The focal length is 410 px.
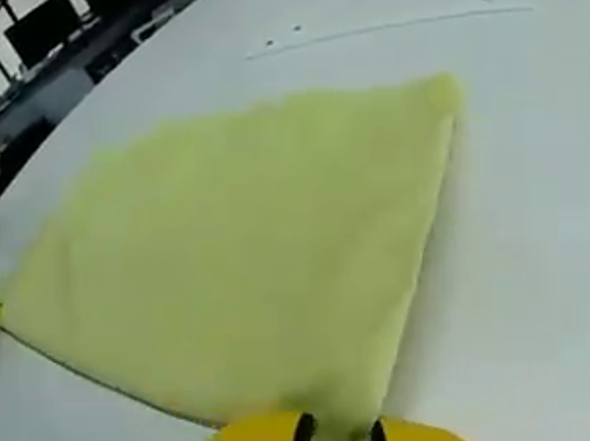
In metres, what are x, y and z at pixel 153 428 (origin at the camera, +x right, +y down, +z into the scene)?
(-0.063, 0.088, 0.154)

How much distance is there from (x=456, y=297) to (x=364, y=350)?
0.134 ft

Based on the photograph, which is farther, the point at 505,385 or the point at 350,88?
the point at 350,88

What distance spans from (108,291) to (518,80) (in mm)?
274

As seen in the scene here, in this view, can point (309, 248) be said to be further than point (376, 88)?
No

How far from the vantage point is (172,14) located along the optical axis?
1.980 metres

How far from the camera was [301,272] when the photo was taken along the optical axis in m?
0.161

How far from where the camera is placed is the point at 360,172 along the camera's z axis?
0.194m

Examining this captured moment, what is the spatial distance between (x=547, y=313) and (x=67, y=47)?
2.996m

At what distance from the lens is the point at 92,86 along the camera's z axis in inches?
74.52

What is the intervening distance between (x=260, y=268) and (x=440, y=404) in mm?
90

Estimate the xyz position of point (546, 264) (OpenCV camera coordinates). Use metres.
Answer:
(0.092, 0.016, 0.131)

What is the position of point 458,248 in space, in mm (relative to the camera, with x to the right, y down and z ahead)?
(64, 11, 154)

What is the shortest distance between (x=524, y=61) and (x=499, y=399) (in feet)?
0.694

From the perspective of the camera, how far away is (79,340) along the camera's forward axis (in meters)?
0.210

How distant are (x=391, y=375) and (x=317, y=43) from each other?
0.320 m

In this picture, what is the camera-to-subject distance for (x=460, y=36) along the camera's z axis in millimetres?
272

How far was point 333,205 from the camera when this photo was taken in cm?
18.0

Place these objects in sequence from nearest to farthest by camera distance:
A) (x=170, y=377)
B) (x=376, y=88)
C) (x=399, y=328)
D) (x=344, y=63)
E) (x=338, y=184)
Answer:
(x=399, y=328)
(x=170, y=377)
(x=338, y=184)
(x=376, y=88)
(x=344, y=63)

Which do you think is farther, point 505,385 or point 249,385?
point 249,385

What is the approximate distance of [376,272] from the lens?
14.6 centimetres

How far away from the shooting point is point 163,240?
22.3cm

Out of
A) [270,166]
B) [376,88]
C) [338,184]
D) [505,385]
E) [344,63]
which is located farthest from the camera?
[344,63]
